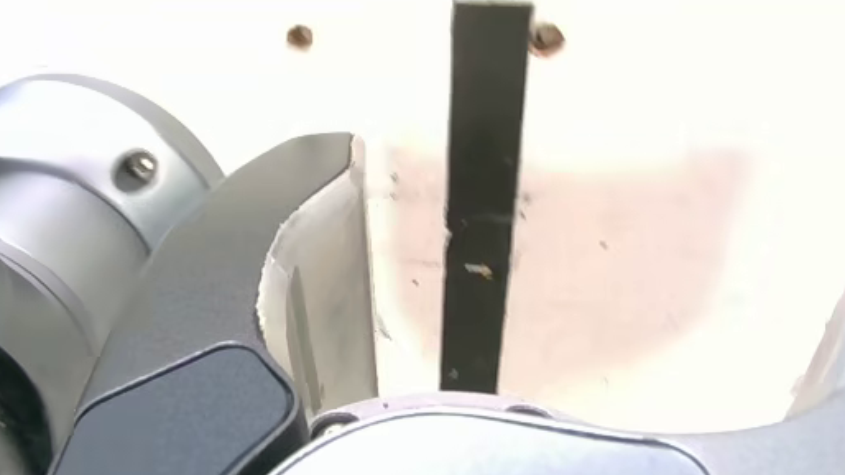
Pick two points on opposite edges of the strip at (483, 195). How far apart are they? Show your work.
Real size ~ 2.0 cm
Endpoints: (447, 193), (516, 198)
Size in pixels = sqrt((516 - 447)**2 + (198 - 193)**2) = 69 px
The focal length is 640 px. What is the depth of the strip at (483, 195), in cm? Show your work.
Depth = focal length * real size / size in pixels = 640 * 2.0 / 69 = 18.6 cm
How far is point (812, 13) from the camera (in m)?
0.147
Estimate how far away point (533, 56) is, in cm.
16.4
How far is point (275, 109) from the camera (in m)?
0.185
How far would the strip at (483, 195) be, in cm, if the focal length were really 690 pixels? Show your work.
Depth = focal length * real size / size in pixels = 690 * 2.0 / 69 = 20.0 cm
